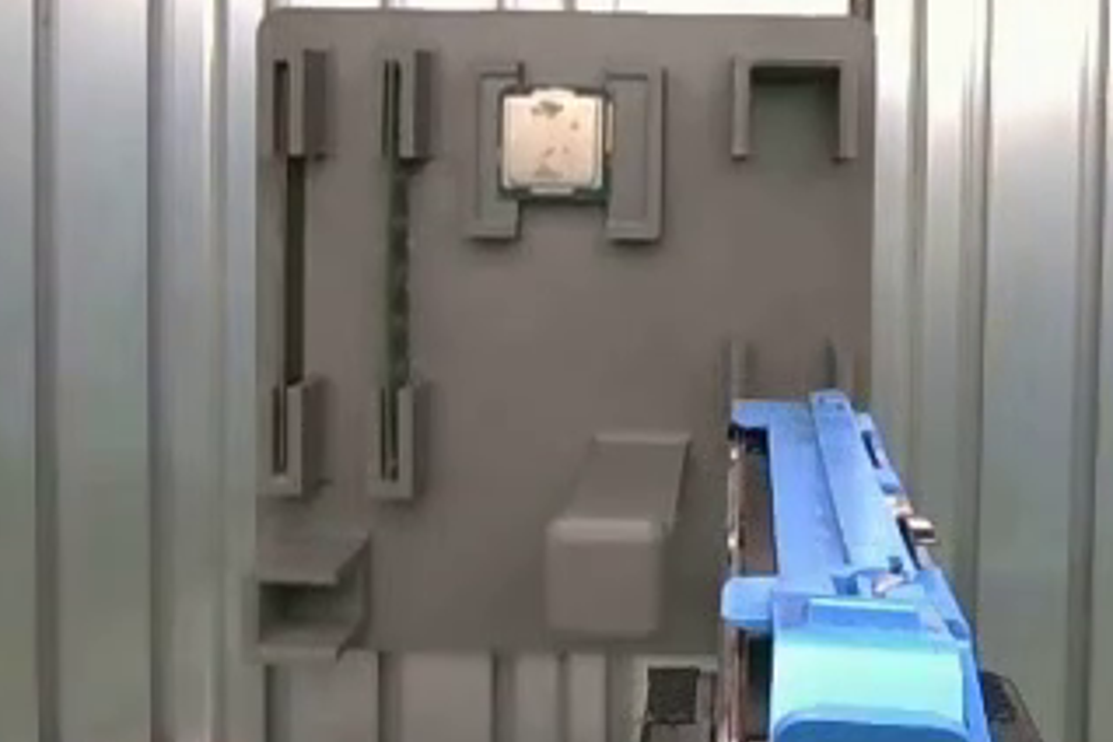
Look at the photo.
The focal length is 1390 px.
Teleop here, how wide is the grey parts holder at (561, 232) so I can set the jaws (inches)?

Edge to edge, the grey parts holder at (561, 232) spans 8.0 in.

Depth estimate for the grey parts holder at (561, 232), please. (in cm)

Relative to the camera, the grey parts holder at (561, 232) sits at a depth of 46.7 cm.

